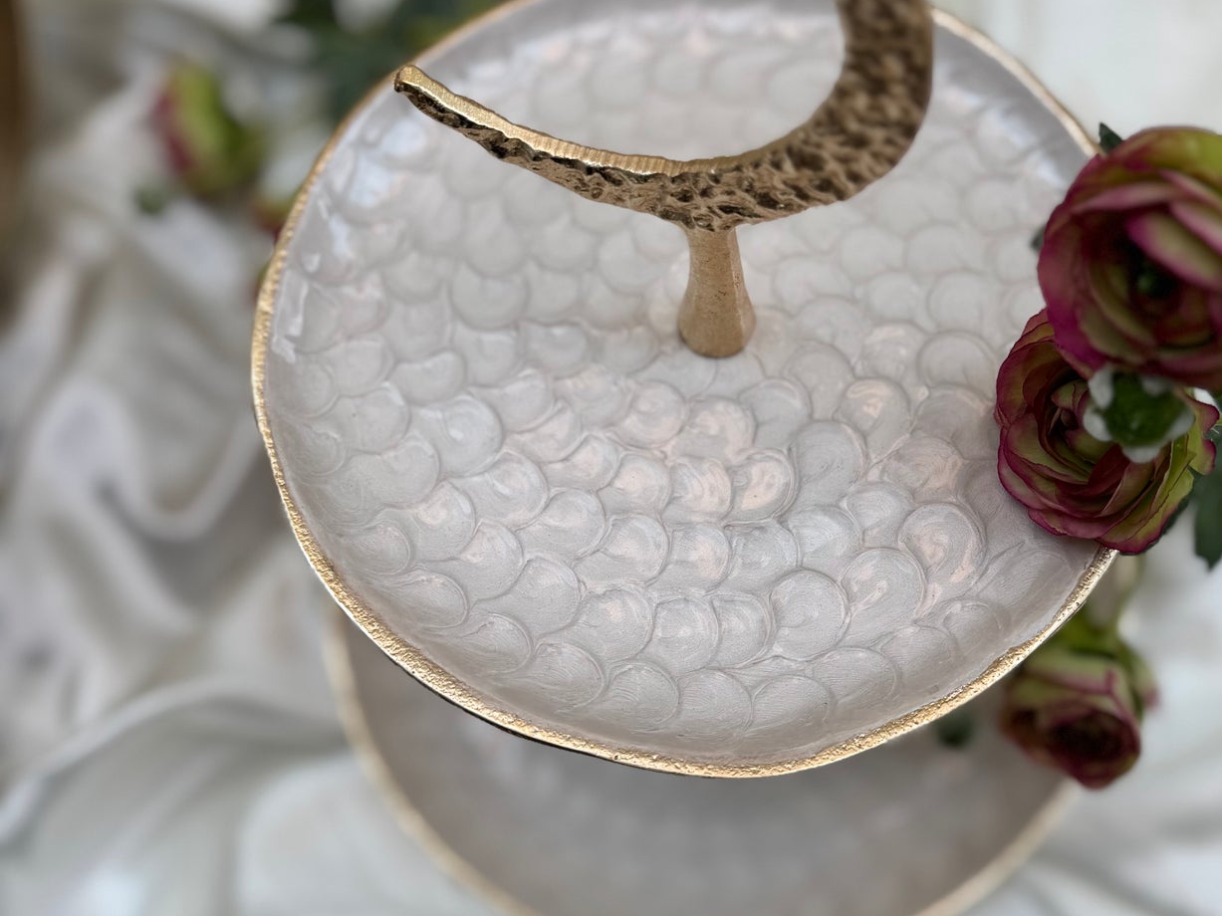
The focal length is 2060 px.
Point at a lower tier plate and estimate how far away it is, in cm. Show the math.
Position in the image: (698, 830)
Endpoints: (381, 791), (1009, 870)
Apparent span = √((1009 - 381)² + (870 - 791)²) = 633 px
Real span ≈ 21.4 cm
Depth = focal length × real span / apparent span = 2060 × 21.4 / 633 = 69.6 cm
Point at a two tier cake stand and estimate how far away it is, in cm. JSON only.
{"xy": [685, 439], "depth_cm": 51.3}
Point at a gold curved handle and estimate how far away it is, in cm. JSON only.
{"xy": [801, 152], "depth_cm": 44.7}
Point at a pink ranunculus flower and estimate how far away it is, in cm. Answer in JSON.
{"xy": [1197, 275], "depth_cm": 41.2}
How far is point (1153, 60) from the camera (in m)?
0.885
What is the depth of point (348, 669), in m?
0.713
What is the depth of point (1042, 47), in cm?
88.2
